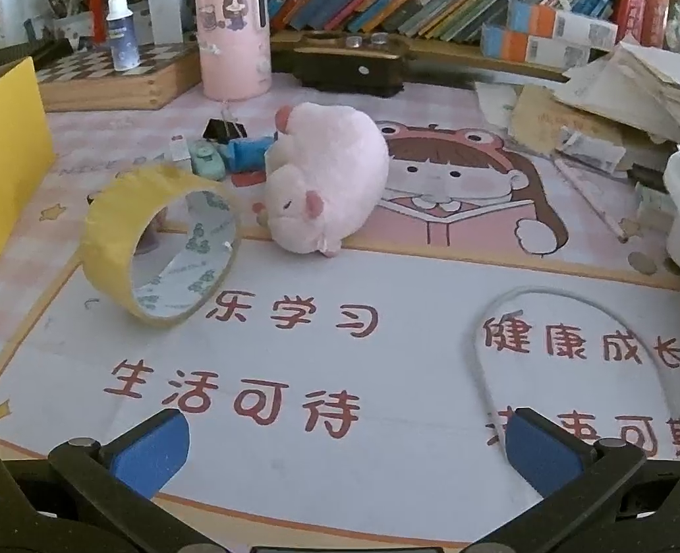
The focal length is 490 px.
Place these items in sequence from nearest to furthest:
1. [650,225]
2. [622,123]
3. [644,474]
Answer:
[644,474] < [650,225] < [622,123]

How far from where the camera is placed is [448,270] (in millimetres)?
313

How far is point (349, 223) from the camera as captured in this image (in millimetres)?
305

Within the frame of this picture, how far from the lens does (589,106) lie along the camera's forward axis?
19.55 inches

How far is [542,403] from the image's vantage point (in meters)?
0.233

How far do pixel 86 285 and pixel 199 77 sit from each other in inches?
16.08

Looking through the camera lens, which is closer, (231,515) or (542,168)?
(231,515)

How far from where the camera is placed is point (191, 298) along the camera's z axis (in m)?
0.286

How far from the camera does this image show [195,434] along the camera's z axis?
221 mm

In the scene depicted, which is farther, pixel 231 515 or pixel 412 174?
pixel 412 174

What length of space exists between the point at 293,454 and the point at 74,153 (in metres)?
0.419

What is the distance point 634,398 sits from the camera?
23.2 centimetres

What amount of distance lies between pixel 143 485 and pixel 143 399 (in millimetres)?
148

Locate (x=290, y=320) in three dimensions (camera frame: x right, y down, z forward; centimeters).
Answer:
(-2.8, 2.5, 27.9)

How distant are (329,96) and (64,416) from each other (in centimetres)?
45.2

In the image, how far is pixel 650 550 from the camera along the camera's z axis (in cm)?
4.9

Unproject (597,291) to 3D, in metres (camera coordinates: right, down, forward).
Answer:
(0.172, 0.008, 0.298)

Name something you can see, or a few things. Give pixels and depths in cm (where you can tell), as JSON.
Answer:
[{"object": "white cable", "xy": [501, 300]}, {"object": "pink plush pig", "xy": [327, 174], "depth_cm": 29.5}, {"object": "black binder clip", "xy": [225, 130], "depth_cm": 42.4}]
